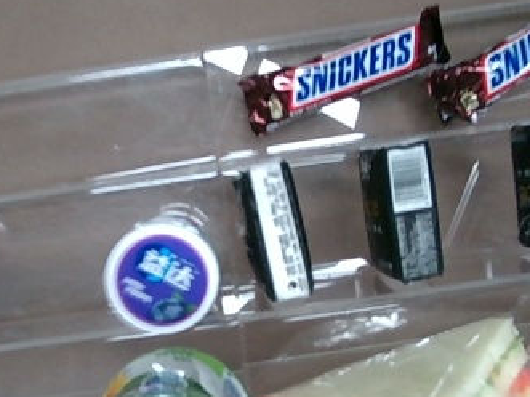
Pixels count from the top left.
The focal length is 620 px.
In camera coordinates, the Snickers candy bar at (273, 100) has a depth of 42 cm.
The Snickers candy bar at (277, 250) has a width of 3 cm.
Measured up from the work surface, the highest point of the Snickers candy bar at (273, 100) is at 4 cm.
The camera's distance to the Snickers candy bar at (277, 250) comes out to 33 cm.
